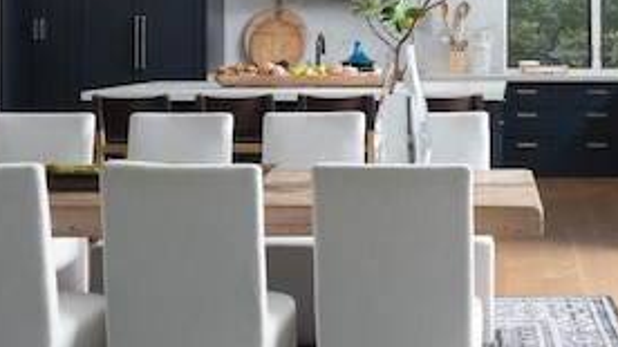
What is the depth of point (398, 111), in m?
3.699
